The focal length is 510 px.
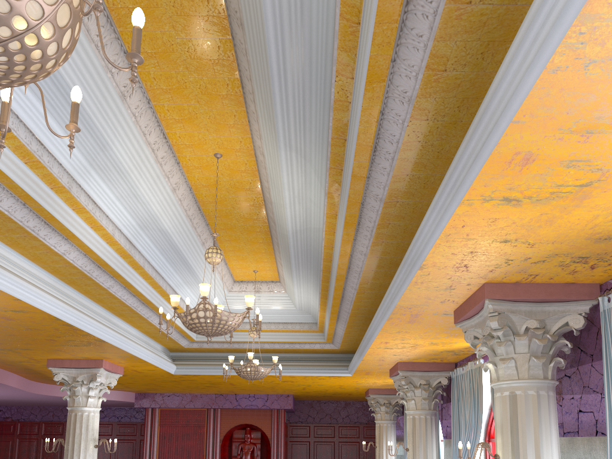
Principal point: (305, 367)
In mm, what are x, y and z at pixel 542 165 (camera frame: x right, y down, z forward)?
(1258, -1074, 2723)

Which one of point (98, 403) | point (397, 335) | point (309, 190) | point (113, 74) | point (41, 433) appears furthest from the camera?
point (41, 433)

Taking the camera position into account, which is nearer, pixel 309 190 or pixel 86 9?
pixel 86 9

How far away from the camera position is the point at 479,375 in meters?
7.83

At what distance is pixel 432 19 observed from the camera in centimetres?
248

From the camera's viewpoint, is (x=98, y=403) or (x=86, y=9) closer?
(x=86, y=9)

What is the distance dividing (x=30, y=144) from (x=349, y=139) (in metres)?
2.61

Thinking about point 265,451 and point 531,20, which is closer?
point 531,20

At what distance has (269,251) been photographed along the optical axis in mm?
8645

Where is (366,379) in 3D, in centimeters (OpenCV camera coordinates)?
(143, 28, 1205)

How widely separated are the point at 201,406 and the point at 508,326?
41.1 feet

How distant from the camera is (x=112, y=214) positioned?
5.83 meters

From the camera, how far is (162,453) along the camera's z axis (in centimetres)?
1628

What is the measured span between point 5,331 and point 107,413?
39.0ft

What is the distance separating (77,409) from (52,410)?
1013cm

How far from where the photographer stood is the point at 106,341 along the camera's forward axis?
7752 mm

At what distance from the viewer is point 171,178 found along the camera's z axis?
5963 mm

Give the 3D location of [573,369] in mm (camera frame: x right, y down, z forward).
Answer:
(2731, 26, 5227)

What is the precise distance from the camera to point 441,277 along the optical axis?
459 centimetres

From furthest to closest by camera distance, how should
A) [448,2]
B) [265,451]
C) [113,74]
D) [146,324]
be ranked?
[265,451], [146,324], [113,74], [448,2]

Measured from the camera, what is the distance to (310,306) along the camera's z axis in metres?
10.1

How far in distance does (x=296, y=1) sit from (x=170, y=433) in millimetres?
14577

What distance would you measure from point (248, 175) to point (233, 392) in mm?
10280
